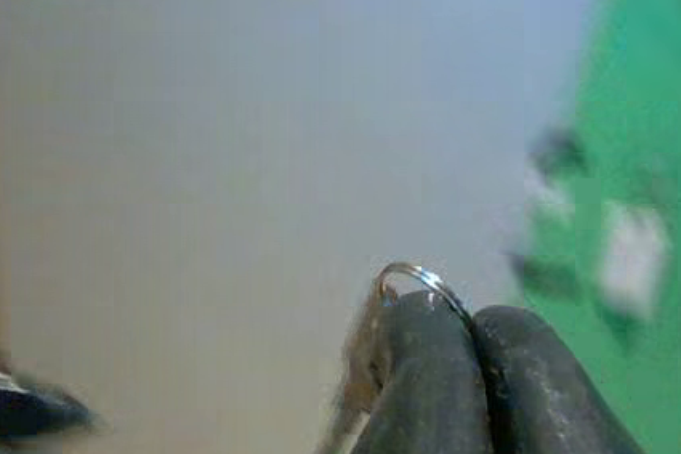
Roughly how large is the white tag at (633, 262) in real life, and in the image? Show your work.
Physical span ≈ 10.2 cm
Endpoints: (628, 317), (639, 207)
Span in the image = √((639 - 628)² + (317 - 207)²) = 111 px
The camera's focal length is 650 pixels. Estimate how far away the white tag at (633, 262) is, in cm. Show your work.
Distance = focal length × physical span / span in the image = 650 × 10.2 / 111 = 59.7 cm
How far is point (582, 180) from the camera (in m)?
0.560
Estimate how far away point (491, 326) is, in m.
0.083
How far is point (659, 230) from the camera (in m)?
0.552
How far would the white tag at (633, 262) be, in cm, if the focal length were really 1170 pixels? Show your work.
Distance = focal length × physical span / span in the image = 1170 × 10.2 / 111 = 107.5 cm
